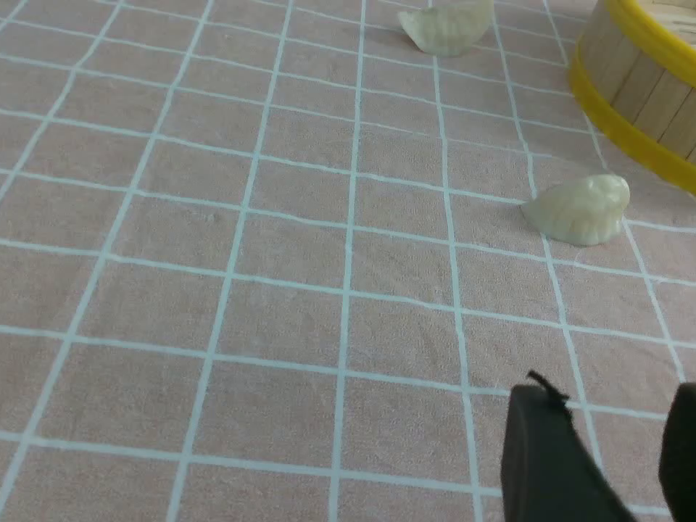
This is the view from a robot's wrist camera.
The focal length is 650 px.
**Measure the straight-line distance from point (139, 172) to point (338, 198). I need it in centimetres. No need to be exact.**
Around 9 centimetres.

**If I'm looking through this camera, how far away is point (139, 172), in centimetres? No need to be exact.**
Around 29 centimetres.

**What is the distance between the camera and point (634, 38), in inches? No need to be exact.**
Around 14 inches.

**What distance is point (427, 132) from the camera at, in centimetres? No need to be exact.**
Around 36 centimetres.

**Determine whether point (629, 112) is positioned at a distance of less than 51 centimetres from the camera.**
Yes.

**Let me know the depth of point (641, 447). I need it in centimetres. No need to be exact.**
Around 24 centimetres.

